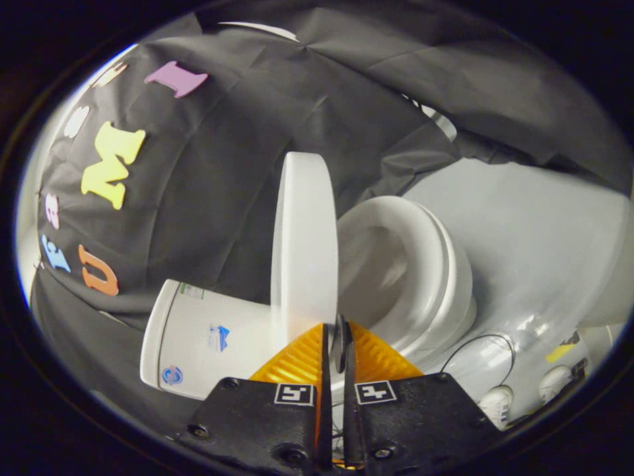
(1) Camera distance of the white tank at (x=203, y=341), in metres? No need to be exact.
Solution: 0.37 meters
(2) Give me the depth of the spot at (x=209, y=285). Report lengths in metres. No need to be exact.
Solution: 1.03 meters
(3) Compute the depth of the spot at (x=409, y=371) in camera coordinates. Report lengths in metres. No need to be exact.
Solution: 0.07 meters
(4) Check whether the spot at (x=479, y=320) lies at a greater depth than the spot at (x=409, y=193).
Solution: no
